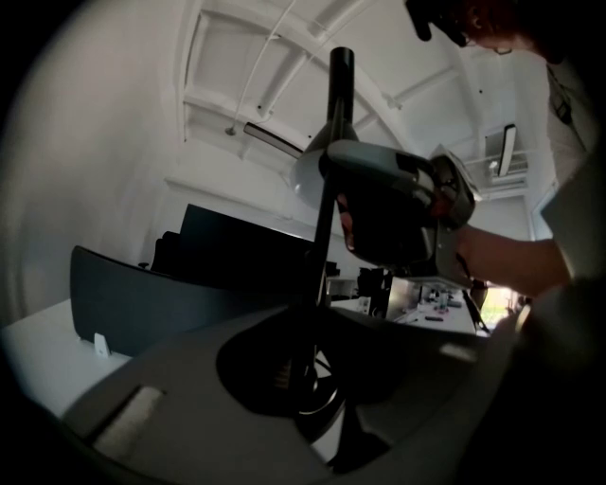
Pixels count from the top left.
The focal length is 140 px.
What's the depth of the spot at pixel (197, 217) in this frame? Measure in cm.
The depth is 41.1 centimeters.
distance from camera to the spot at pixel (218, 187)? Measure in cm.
Roughly 274.5 centimeters.
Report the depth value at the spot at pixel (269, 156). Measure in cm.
Depth: 315.8 centimeters.
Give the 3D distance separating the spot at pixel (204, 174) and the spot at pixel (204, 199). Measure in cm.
About 54.2 centimeters, straight-line.
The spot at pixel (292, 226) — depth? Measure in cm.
I'd estimate 392.6 centimeters.
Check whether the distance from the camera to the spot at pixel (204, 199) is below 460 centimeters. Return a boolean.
True
